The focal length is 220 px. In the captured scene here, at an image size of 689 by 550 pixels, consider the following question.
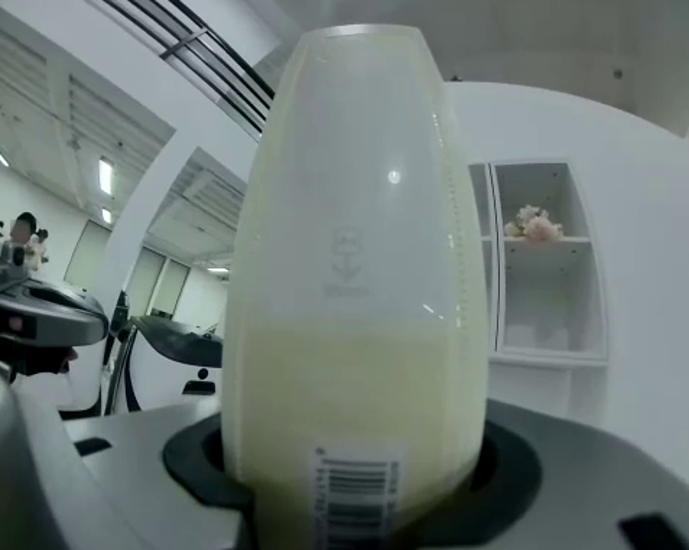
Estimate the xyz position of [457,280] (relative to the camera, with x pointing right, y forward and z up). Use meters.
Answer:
(0.036, 0.066, -0.002)

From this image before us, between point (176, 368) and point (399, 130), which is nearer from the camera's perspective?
point (399, 130)

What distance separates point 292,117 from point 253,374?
9.8 centimetres

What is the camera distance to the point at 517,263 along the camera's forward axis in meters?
0.593

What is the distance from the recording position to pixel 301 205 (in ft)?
0.232

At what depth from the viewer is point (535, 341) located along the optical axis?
0.567 m

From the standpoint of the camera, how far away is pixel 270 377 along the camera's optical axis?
0.059 metres

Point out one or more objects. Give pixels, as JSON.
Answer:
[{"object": "white barcode sticker", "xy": [357, 495]}]

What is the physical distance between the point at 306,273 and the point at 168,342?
109.1cm

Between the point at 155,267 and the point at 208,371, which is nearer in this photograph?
the point at 208,371

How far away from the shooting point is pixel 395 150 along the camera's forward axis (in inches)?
2.94

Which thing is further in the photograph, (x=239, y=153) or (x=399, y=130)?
(x=239, y=153)

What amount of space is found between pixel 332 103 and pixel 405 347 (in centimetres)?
10.0

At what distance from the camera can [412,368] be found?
0.195 feet

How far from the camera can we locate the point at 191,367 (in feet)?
2.681

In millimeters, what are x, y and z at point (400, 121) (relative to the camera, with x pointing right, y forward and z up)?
(23, 78, 63)

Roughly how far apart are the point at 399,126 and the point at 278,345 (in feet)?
0.304

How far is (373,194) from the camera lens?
0.233 ft
